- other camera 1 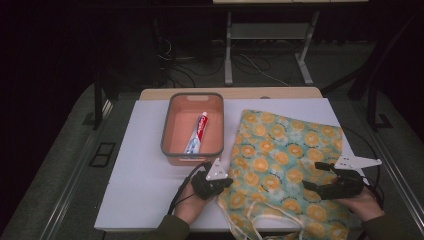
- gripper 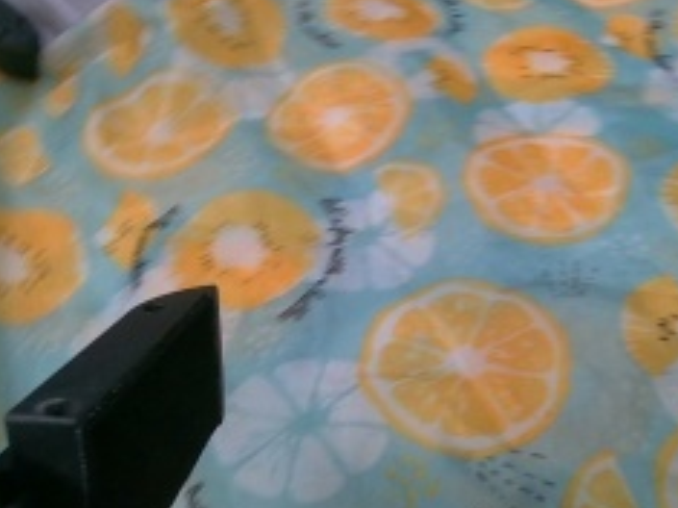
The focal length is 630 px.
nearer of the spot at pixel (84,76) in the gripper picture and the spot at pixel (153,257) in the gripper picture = The spot at pixel (153,257) in the gripper picture
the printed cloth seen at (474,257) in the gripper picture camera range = 7.1 inches
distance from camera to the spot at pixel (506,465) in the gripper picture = 5.5 inches
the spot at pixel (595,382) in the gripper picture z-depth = 5.8 inches
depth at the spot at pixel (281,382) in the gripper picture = 6.5 inches
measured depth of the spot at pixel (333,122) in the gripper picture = 8.8 inches
